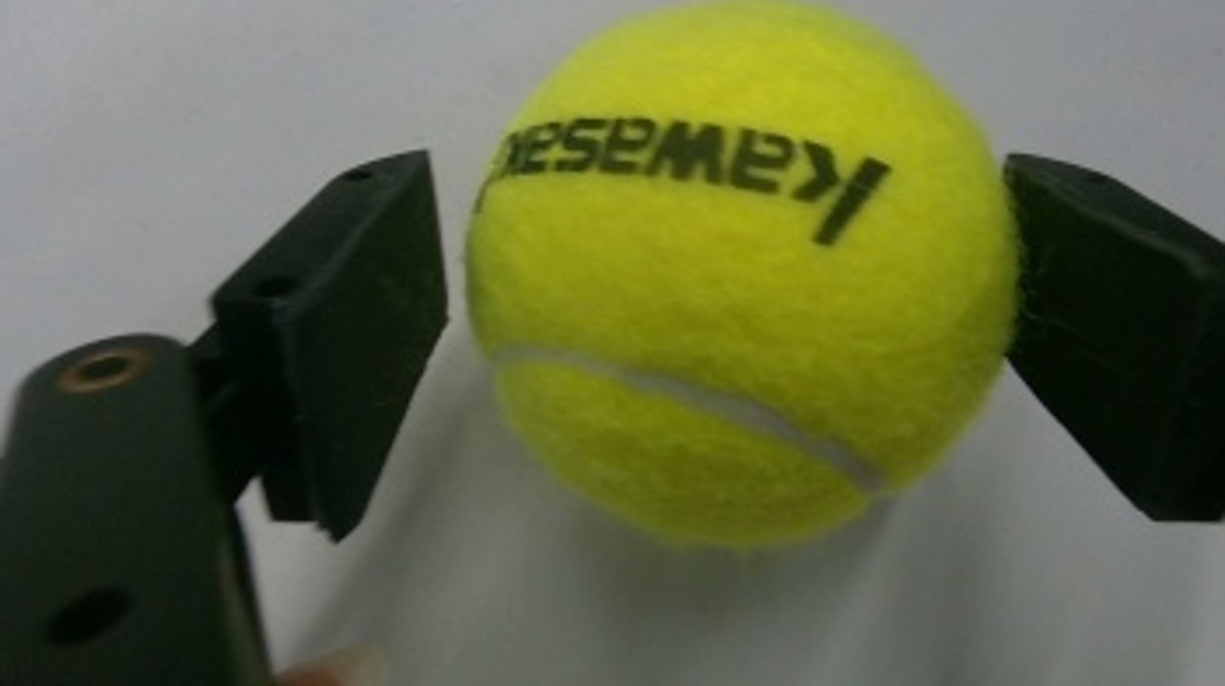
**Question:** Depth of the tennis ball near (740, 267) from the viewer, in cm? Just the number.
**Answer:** 6.6

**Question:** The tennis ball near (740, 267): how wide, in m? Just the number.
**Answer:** 0.052

